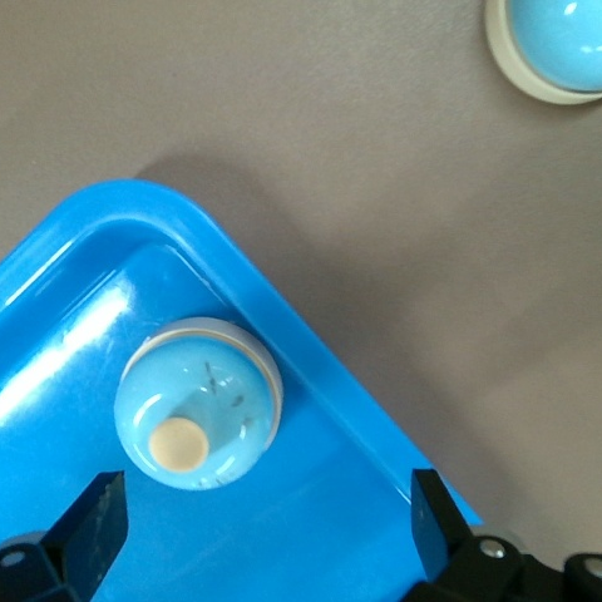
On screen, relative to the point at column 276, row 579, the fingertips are higher.
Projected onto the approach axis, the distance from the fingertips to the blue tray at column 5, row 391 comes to 42 mm.
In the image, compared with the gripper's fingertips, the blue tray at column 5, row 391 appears higher.
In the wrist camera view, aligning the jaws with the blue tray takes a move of 112 mm left and 18 mm up.
